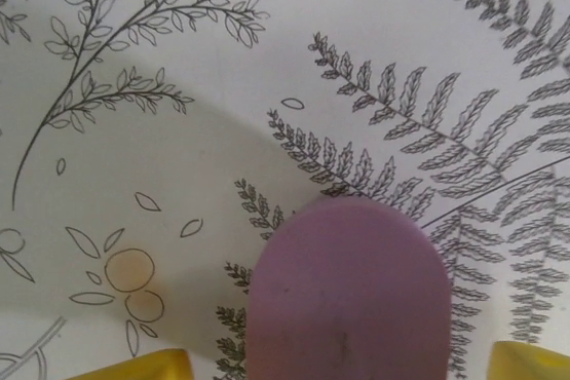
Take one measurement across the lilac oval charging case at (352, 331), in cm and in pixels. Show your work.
Actual span ~ 4.0 cm
Endpoints: (247, 331), (450, 331)
Span in the image = 450 - 247 = 203 px
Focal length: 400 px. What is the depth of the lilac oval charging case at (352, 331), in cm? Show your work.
Distance = focal length * actual span / span in the image = 400 * 4.0 / 203 = 7.9 cm
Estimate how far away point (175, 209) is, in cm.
9.8
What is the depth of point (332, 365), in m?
0.076
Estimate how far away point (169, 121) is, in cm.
9.4
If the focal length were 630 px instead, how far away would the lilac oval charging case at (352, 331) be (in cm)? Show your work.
Distance = focal length * actual span / span in the image = 630 * 4.0 / 203 = 12.4 cm
